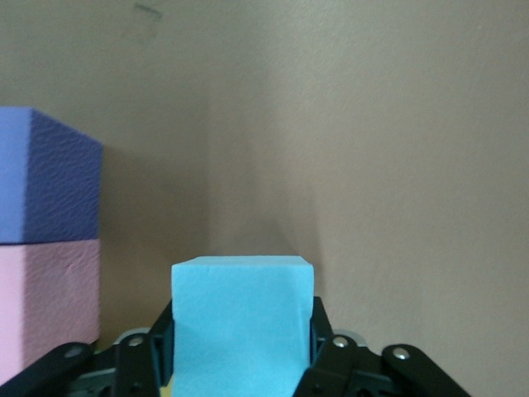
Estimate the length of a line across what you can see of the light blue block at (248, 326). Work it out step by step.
Physical size ≈ 5.6 cm
Opposite edges: (175, 326), (309, 326)
Size in the image = 309 − 175 = 134 px
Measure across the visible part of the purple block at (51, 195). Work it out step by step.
Physical size ≈ 5.9 cm
Opposite edges: (51, 118), (51, 241)
Size in the image = 241 − 118 = 123 px
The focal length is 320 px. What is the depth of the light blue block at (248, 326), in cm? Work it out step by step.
Depth = focal length × physical size / size in the image = 320 × 5.6 / 134 = 13.4 cm
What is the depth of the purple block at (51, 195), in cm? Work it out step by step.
Depth = focal length × physical size / size in the image = 320 × 5.9 / 123 = 15.3 cm
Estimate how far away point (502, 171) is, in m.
0.190
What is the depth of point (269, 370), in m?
0.131
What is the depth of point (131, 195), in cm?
19.5
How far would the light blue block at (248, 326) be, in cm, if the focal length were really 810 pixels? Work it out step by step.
Depth = focal length × physical size / size in the image = 810 × 5.6 / 134 = 33.9 cm
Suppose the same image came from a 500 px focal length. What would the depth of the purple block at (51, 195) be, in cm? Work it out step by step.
Depth = focal length × physical size / size in the image = 500 × 5.9 / 123 = 24.0 cm
